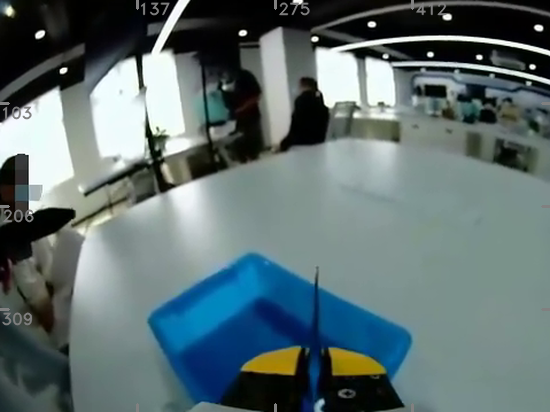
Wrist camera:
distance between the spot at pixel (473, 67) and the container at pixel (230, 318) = 5.958 m
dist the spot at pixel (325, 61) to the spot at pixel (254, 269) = 4.972 m
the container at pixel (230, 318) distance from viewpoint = 0.218 m
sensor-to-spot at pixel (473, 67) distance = 3.219 m
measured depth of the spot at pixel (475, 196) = 0.386 m
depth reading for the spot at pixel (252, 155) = 2.514 m
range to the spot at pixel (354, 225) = 0.360 m
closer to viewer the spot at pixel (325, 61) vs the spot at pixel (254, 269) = The spot at pixel (254, 269)
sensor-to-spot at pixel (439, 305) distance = 0.186 m
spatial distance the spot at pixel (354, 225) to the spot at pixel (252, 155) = 2.255 m
